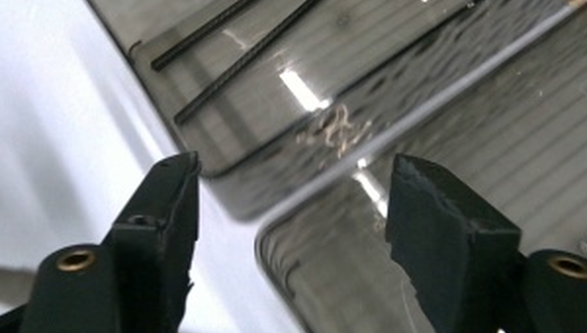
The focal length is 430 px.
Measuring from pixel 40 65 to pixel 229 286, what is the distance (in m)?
0.21

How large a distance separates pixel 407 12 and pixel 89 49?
22.1 cm

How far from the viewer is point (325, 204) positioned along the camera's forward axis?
0.17m

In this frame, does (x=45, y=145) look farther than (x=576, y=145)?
Yes

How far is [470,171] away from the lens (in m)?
0.23

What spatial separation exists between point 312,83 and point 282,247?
12.3 cm

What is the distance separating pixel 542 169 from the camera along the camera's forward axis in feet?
0.76

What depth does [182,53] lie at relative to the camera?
0.920 ft

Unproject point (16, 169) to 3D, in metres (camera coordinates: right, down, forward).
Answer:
(-0.178, 0.002, 0.257)

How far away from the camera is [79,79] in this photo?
281 mm

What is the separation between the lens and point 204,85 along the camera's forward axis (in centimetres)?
26.9

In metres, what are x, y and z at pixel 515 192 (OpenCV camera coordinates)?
(0.112, 0.013, 0.228)

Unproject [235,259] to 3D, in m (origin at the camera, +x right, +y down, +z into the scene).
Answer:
(-0.031, 0.049, 0.226)

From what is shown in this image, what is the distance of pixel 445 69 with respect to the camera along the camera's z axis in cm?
23.1

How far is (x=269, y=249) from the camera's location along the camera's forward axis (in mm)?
158

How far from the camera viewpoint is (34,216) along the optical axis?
0.24m

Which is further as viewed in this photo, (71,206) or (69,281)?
(71,206)

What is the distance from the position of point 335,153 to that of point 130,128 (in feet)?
0.43

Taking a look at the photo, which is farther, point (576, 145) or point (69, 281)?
point (576, 145)

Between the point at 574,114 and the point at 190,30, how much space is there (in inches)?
9.29

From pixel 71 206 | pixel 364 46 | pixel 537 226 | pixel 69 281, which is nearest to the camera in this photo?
pixel 69 281

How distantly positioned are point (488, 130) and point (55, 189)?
0.26m

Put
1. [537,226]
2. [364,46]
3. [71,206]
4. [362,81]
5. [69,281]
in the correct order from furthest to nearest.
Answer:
[364,46], [71,206], [537,226], [362,81], [69,281]
